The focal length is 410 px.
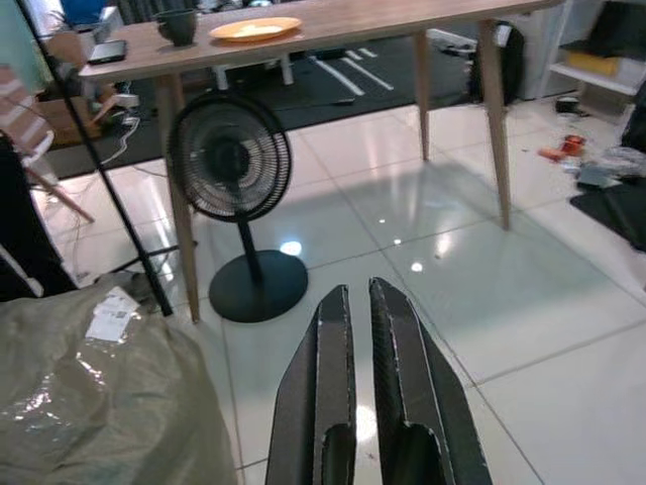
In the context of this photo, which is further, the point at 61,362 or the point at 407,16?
the point at 407,16

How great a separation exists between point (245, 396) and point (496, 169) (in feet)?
3.012

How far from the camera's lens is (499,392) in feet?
2.855

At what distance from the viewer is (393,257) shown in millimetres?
1218

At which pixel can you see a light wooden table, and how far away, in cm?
(424, 15), 89.7 cm

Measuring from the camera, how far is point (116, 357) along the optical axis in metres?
0.612

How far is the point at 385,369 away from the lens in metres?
0.077

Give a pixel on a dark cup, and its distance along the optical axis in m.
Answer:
[182,25], 0.863 m

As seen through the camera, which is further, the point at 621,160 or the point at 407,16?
the point at 621,160

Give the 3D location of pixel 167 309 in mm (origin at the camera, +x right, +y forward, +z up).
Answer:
(-437, 1124, -191)

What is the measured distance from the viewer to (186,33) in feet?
2.858

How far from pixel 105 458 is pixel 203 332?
0.576 metres

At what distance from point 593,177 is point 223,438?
4.706ft

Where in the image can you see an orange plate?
(254, 27)

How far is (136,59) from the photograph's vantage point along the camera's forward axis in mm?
840

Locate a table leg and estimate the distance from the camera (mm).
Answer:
(180,203), 966 mm

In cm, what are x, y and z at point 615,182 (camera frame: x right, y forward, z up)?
(101.4, 142.3, 20.2)

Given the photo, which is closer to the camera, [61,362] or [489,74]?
[61,362]

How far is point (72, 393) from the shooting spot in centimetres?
54.8

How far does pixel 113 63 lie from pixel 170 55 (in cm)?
11.4

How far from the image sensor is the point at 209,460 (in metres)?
0.619
